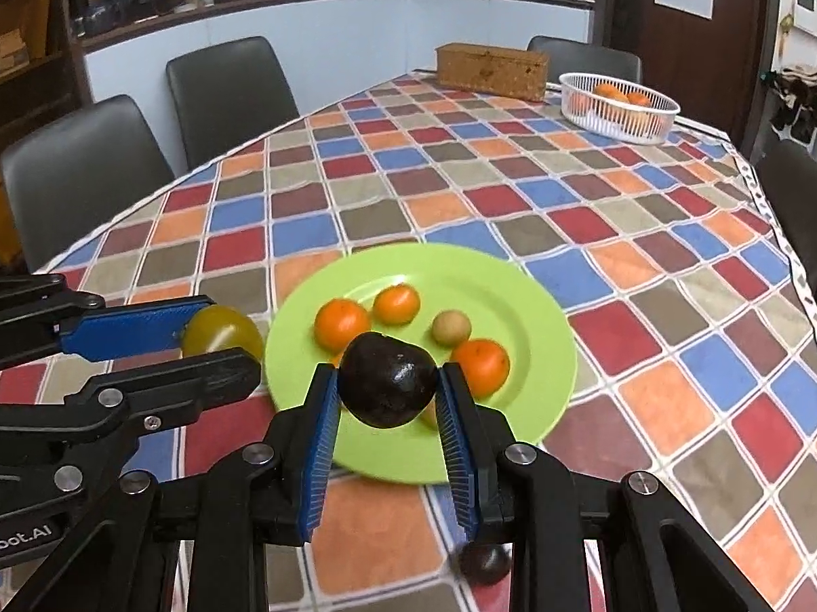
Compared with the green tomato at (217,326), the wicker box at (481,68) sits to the right in the photo.
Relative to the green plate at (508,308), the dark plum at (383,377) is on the left in the image.
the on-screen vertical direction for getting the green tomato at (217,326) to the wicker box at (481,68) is up
